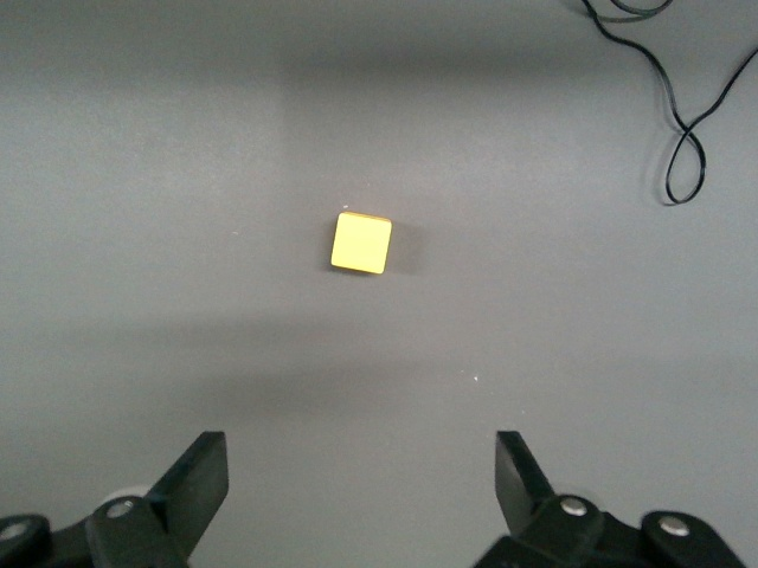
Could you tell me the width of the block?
49 millimeters

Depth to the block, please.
425 millimeters

